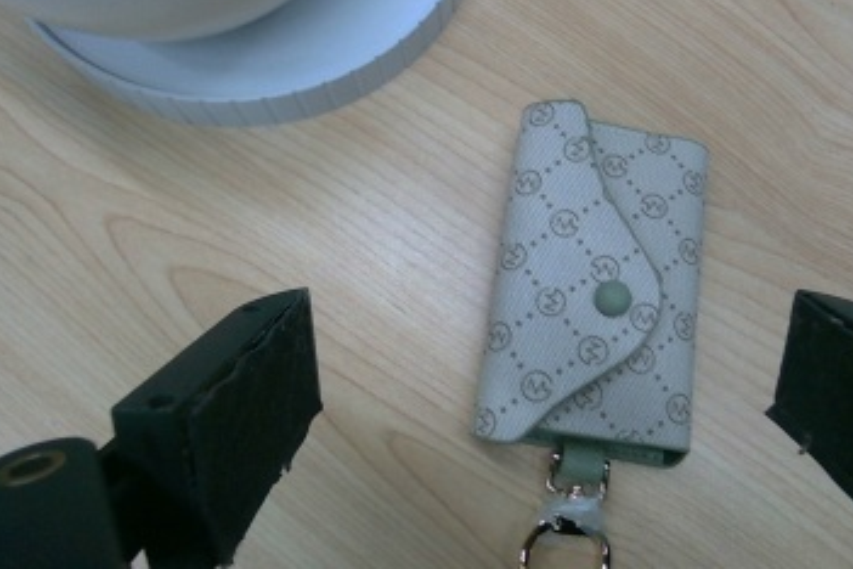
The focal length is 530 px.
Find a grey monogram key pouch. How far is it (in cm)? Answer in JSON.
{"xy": [589, 361], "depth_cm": 14.6}
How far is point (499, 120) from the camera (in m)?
0.191
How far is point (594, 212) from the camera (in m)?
0.157
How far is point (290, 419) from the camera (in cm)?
8.2
